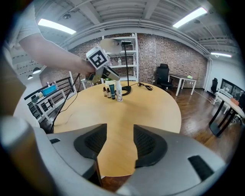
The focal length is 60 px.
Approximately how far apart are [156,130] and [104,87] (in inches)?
18.10

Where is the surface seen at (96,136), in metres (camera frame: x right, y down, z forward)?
(-0.034, 0.056, 0.066)

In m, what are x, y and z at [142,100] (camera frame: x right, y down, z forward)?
(0.153, 0.032, 0.387)

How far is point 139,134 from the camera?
77 millimetres

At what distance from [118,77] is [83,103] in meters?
0.35

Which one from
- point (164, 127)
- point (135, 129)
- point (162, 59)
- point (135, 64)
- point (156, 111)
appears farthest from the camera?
point (162, 59)

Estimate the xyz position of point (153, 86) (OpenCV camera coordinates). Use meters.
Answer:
(0.398, -0.123, 0.644)

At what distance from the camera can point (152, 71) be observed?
218.7 cm

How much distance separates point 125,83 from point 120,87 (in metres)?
0.45

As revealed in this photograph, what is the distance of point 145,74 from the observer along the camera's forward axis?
2.27m

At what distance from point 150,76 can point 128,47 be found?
5.008 ft

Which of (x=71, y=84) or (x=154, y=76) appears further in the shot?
(x=71, y=84)

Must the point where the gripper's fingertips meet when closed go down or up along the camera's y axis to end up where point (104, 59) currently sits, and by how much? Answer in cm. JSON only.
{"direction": "up", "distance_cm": 19.8}

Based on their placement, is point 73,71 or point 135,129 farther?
point 73,71

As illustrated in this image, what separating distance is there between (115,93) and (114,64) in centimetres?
212.0

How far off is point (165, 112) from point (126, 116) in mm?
213

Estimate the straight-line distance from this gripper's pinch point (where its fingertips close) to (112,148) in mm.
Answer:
124

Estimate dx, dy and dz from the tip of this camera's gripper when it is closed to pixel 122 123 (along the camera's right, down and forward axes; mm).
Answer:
(12, 67, 132)

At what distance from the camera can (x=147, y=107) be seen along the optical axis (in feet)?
1.03

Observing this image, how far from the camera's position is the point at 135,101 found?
15.43 inches

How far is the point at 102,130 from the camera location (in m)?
0.09

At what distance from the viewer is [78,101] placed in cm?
43.4

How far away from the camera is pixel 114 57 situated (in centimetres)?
206.9

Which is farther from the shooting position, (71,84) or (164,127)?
(71,84)

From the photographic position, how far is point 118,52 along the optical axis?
371mm

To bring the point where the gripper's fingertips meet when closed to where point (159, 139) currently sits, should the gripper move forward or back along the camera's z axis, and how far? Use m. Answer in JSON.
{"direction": "back", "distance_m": 0.061}

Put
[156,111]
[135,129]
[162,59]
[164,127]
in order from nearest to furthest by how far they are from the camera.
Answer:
[135,129]
[164,127]
[156,111]
[162,59]
